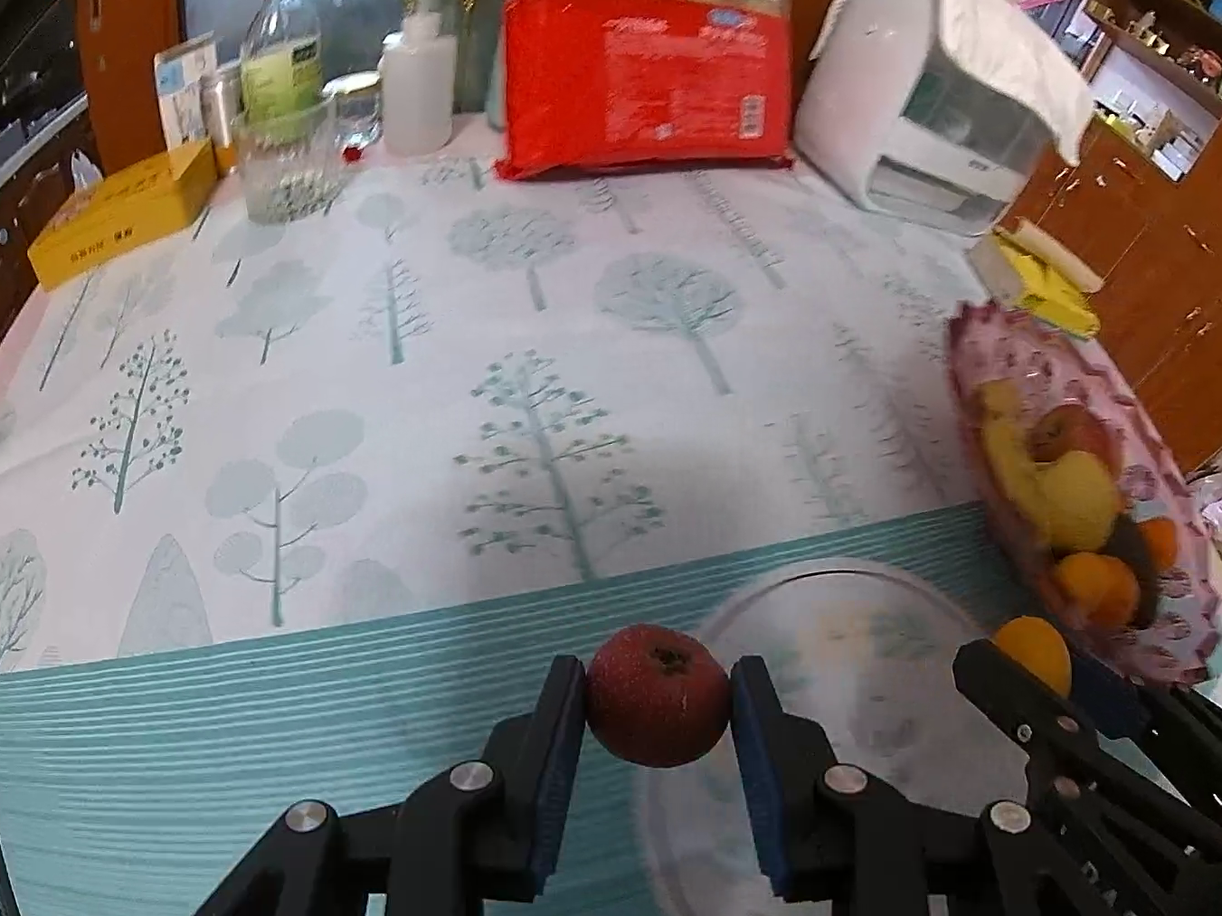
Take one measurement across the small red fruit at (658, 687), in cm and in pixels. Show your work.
True size ≈ 3.2 cm
Opposite edges: (658, 626), (658, 768)
Apparent size = 768 - 626 = 142 px
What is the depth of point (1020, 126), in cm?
37.5
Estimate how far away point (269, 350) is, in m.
0.236
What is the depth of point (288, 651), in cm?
17.5
